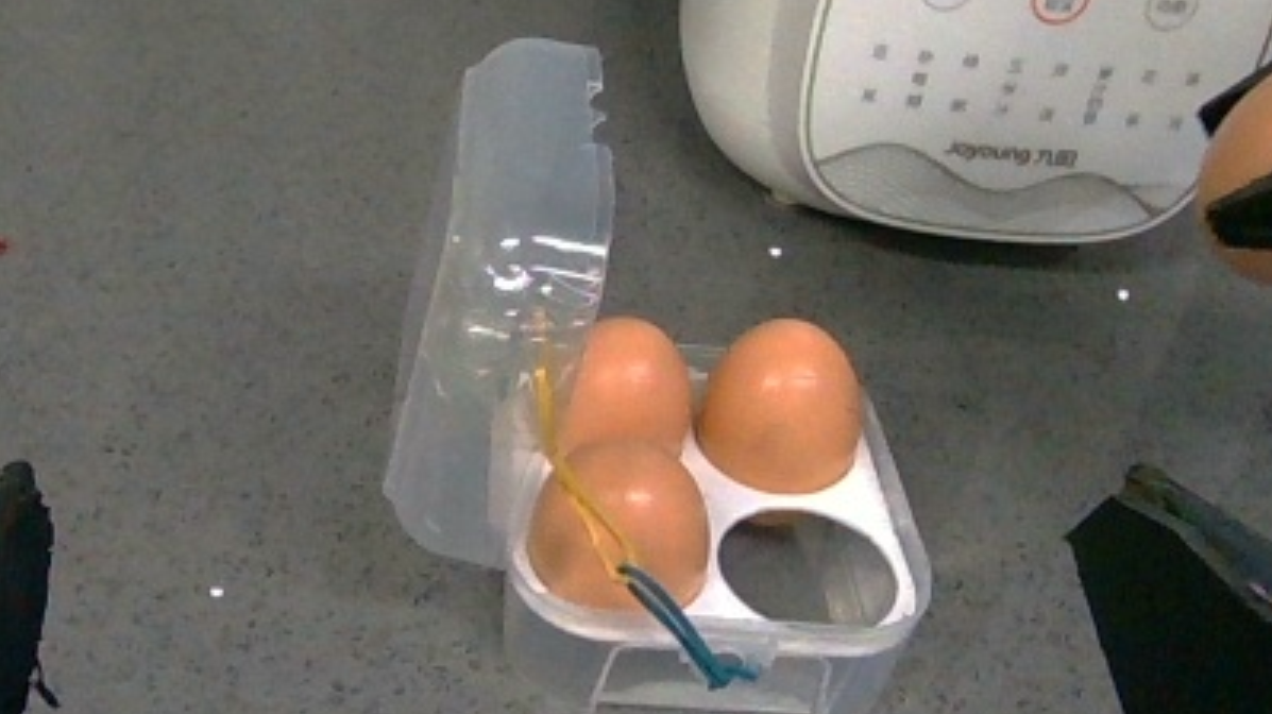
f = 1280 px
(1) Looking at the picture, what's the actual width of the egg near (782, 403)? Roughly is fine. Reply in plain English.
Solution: Something like 4 cm.
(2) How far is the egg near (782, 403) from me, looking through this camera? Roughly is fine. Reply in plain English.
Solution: 32 cm, roughly.
